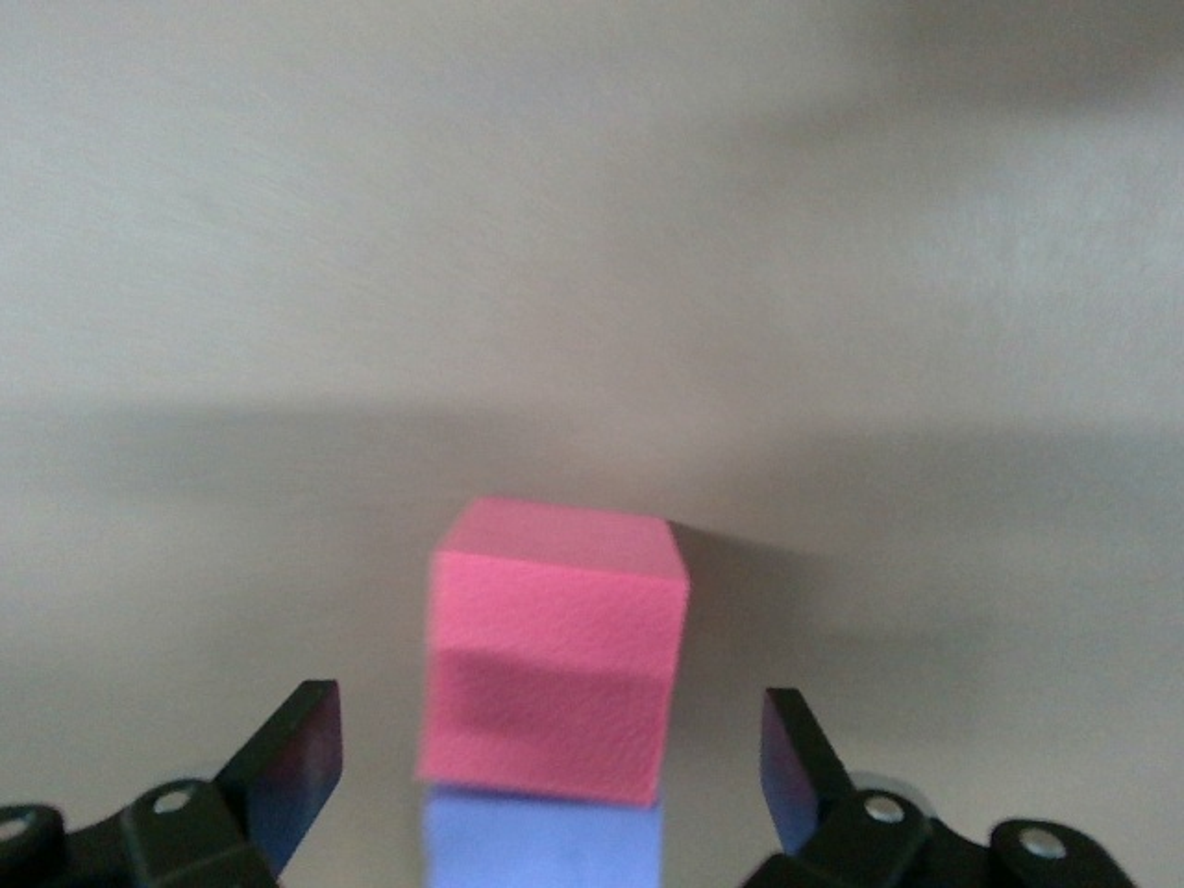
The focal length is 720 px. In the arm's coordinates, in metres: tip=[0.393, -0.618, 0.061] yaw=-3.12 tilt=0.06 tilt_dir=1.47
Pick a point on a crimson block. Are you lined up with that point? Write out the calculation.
Crimson block: pixel (552, 648)
Where the gripper would land: (554, 711)
Error right in the image ≈ 0.000 m
Error up in the image ≈ 0.016 m
Image right, in the arm's axes = (cos(yaw), sin(yaw)) = (cos(-3.12), sin(-3.12)) = (-1.000, -0.022)
Image up, in the arm's axes = (-sin(yaw), cos(yaw)) = (0.022, -1.000)
Move = error right × image right + error up × image up = 0.000 × (-1.000, -0.022) + 0.016 × (0.022, -1.000) = (0.000, -0.016) m
Target = tip + move = (0.393, -0.618) + (0.000, -0.016) = (0.393, -0.634) m
Distance to move = √(0.000² + (-0.016)²) = 0.016 m
Lined up (within 0.02 m)? 0.016 < 0.02, so yes
